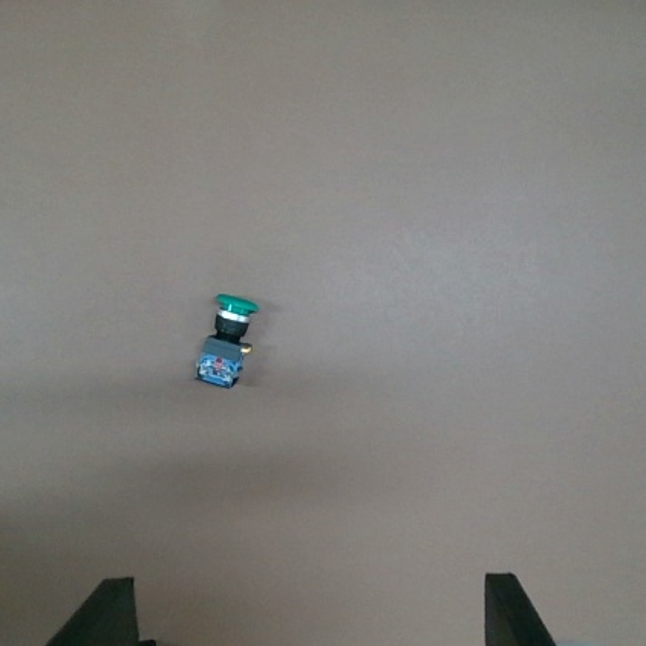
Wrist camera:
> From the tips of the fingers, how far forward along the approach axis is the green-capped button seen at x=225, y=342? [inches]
14.1
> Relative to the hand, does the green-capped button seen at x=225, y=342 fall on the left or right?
left
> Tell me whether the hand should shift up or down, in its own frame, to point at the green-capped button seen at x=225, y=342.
up
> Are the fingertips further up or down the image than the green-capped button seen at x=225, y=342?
down
